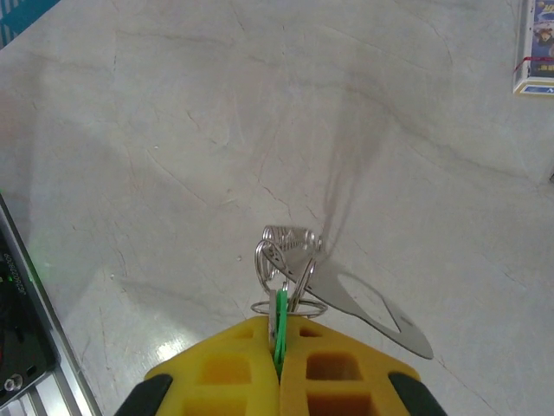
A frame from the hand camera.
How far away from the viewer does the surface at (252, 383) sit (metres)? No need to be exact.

Around 0.06 m

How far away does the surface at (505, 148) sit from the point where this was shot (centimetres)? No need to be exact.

Around 26 cm

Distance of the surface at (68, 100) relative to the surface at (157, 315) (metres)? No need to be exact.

Around 0.25 m

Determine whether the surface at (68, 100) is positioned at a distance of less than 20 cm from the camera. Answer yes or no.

No

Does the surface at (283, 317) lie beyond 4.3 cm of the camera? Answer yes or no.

Yes

